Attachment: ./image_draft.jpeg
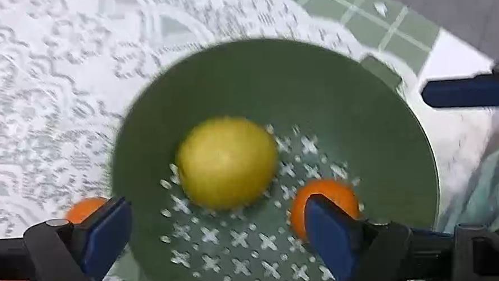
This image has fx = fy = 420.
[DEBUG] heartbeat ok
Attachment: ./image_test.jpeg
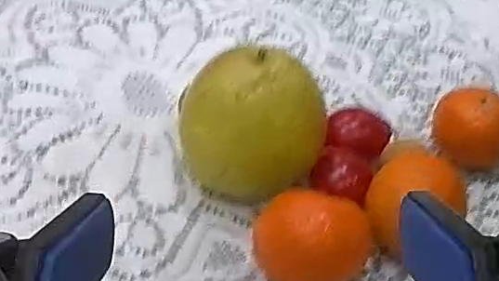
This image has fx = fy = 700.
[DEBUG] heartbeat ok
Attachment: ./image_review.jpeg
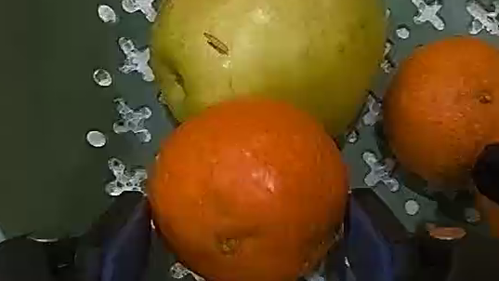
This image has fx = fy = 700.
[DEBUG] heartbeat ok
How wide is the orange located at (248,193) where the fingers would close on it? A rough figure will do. approx. 42 millimetres
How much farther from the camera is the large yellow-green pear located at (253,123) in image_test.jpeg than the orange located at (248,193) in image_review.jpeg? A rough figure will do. 135 millimetres
